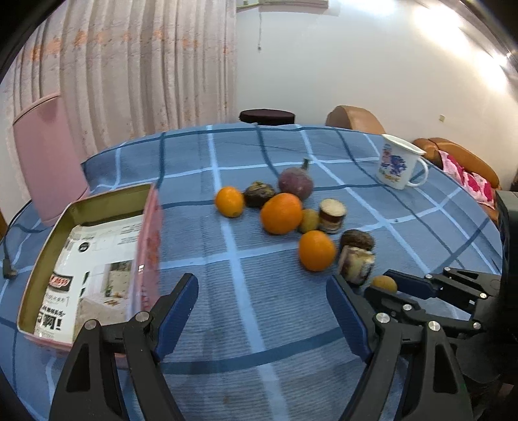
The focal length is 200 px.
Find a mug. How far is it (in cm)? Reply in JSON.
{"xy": [400, 155], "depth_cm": 30.1}
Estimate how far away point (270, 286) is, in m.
0.17
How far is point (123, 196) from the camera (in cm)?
21.7
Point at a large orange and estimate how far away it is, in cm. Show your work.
Location: (281, 214)
Endpoints: (262, 224), (301, 203)
Size in pixels = √((301 - 262)² + (224 - 203)²) = 44 px
True size ≈ 4.8 cm
Depth = focal length · true size / size in pixels = 200 · 4.8 / 44 = 21.8 cm
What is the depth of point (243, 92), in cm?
214.9
